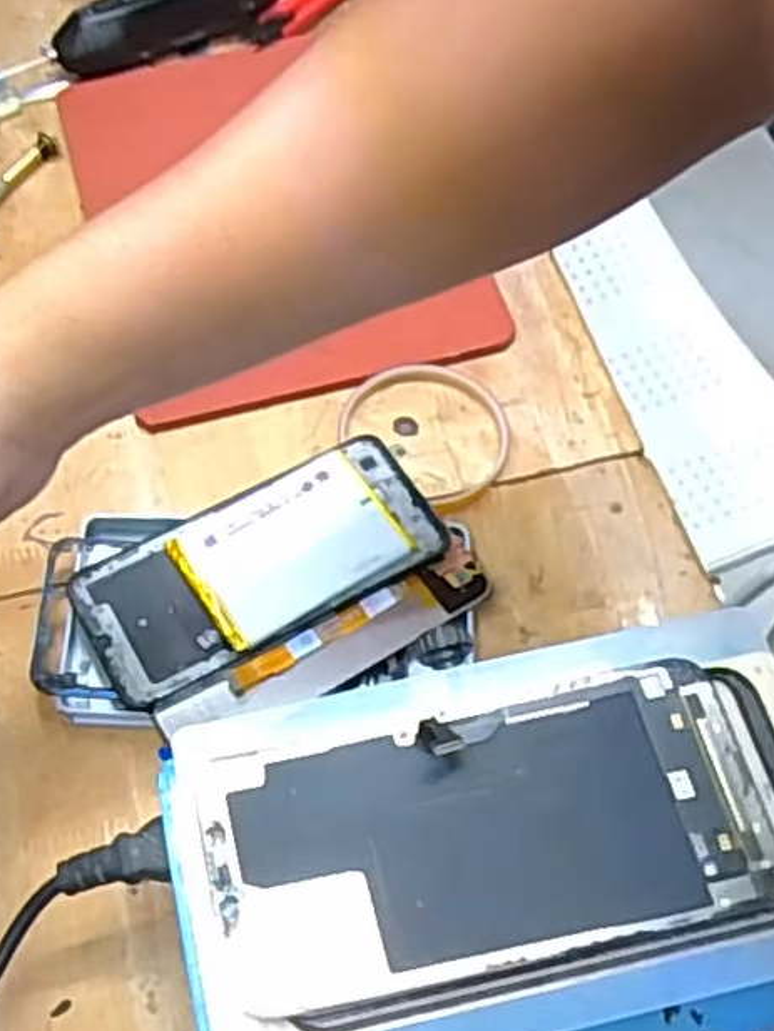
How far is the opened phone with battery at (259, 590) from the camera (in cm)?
47.0
